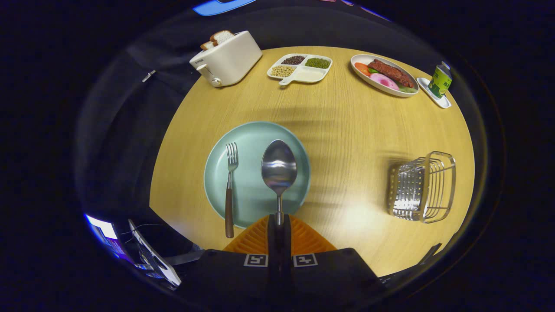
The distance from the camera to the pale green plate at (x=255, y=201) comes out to 9.2 in.
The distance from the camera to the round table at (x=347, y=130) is 9.3 in.
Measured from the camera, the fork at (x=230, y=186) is 9.6 in away.
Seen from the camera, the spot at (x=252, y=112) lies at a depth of 11.8 in.
